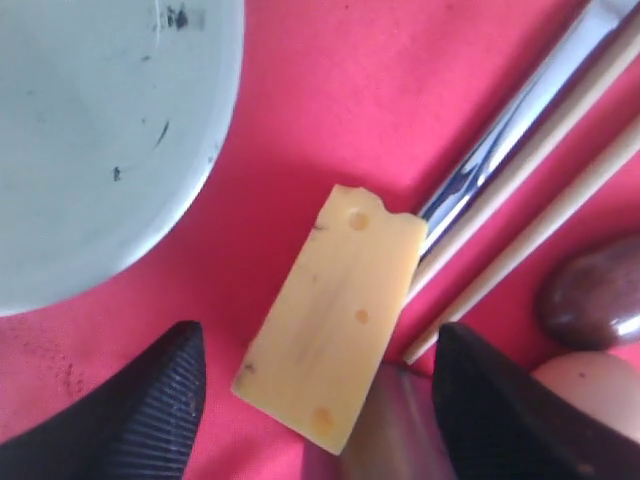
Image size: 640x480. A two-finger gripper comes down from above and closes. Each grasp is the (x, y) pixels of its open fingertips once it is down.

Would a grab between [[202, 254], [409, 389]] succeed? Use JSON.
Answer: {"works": false, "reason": "blocked"}

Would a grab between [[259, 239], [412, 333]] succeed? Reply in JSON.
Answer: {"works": true}

